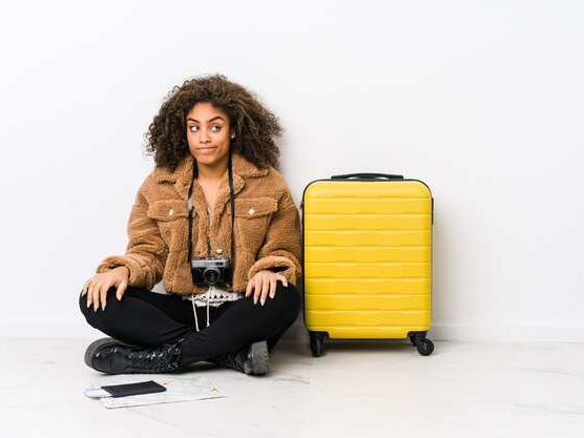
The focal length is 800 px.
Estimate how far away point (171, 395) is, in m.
1.997
